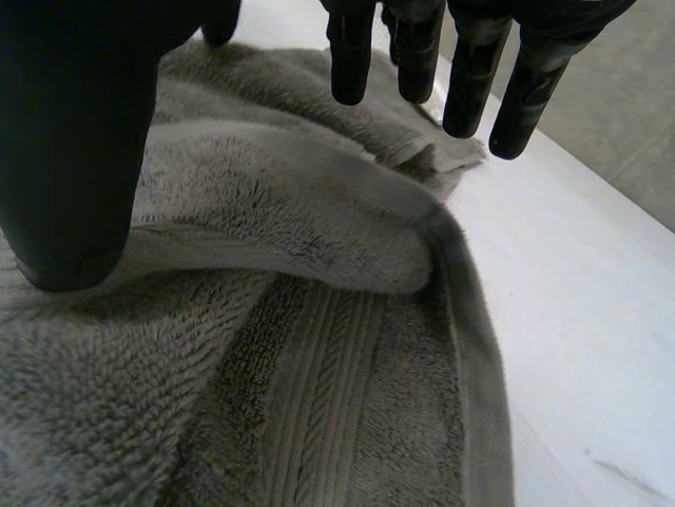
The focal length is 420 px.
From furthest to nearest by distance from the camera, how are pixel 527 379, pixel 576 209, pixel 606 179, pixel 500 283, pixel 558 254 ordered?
1. pixel 606 179
2. pixel 576 209
3. pixel 558 254
4. pixel 500 283
5. pixel 527 379

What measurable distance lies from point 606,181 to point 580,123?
0.103 m

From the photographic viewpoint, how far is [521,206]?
1.331 ft

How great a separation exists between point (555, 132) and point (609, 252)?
0.357 metres

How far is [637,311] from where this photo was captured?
343 millimetres

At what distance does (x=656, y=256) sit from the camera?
468 millimetres

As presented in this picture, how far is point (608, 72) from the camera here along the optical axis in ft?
2.045

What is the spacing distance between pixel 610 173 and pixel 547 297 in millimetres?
459

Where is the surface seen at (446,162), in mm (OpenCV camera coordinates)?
(105, -82, 387)

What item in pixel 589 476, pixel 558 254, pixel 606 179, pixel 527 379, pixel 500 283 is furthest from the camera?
pixel 606 179

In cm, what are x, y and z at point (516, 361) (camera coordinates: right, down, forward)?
(10.4, 6.4, 23.6)

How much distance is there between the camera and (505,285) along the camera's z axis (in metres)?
0.289

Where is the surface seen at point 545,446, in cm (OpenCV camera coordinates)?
(10.3, 9.5, 20.0)

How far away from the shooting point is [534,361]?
243 millimetres

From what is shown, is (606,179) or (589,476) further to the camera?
(606,179)

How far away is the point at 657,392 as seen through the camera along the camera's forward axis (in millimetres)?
271

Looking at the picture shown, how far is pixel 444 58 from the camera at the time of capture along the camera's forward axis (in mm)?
824

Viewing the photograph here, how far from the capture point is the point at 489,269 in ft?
0.972

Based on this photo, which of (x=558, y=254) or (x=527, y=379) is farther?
(x=558, y=254)

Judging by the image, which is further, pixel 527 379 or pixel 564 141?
pixel 564 141

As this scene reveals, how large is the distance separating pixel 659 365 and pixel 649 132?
0.450 meters

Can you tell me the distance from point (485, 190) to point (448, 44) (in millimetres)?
558

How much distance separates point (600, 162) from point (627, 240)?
0.779 feet
